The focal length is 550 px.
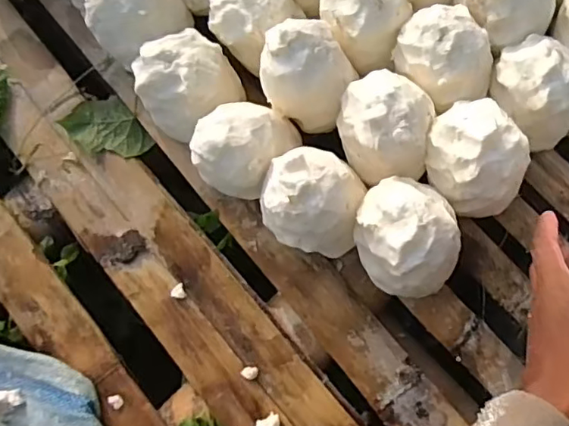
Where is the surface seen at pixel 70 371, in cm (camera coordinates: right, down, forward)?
(-18.7, 13.6, 54.2)

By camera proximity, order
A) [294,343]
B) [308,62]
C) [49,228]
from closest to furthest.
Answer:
1. [308,62]
2. [294,343]
3. [49,228]

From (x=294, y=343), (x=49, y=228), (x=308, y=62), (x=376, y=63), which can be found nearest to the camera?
(x=308, y=62)

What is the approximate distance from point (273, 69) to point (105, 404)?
33.3 centimetres

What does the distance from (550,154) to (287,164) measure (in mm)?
272

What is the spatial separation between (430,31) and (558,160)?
193mm

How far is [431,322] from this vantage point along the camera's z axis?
1.699 ft

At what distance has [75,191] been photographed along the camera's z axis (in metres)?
0.576

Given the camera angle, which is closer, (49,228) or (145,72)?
(145,72)

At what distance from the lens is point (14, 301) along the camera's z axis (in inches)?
22.44

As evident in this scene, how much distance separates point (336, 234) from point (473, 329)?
17.0 centimetres

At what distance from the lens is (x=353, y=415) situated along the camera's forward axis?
0.524 metres

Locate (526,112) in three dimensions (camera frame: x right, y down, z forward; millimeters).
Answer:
(210, -87, 453)

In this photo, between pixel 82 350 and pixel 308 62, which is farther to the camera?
pixel 82 350

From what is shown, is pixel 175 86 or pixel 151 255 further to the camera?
pixel 151 255

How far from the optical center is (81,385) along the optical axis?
1.756ft

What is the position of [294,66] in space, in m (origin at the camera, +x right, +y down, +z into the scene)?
(0.009, -0.120, 0.441)

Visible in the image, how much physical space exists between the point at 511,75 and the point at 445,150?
94mm

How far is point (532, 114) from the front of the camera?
0.451 m

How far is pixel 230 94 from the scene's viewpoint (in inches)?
20.27

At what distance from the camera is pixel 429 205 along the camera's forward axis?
1.432 feet

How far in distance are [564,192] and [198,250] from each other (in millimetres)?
357

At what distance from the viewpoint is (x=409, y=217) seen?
0.428 m
